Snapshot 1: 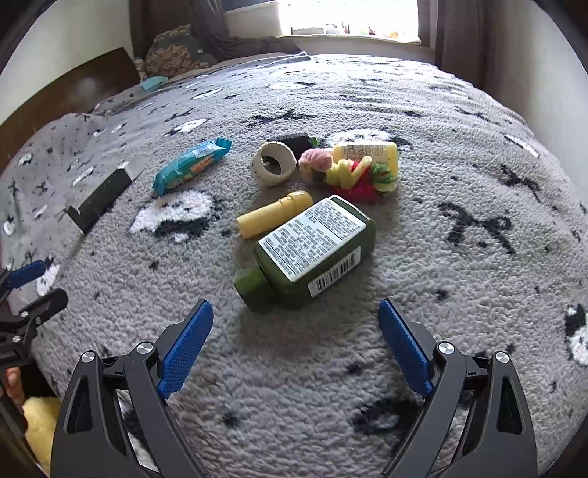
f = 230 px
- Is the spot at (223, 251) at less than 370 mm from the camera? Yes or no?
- Yes
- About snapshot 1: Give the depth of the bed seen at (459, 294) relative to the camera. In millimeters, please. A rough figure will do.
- ~108 mm
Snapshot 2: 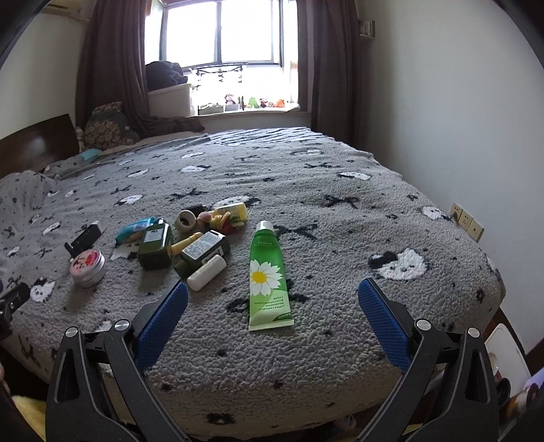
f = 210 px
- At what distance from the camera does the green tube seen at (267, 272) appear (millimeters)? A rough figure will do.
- ~250 mm
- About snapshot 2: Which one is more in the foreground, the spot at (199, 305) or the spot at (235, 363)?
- The spot at (235, 363)
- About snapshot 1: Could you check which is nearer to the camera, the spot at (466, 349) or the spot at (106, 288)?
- The spot at (466, 349)
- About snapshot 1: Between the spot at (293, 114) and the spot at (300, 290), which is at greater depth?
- The spot at (293, 114)
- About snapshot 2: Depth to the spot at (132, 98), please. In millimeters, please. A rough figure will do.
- ~1214 mm
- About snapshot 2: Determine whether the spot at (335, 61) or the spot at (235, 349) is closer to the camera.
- The spot at (235, 349)
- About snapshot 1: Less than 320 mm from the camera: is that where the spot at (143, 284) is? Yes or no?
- Yes
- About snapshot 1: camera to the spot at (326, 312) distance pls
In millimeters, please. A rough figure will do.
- ~117 mm
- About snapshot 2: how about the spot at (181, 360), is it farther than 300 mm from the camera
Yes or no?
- No
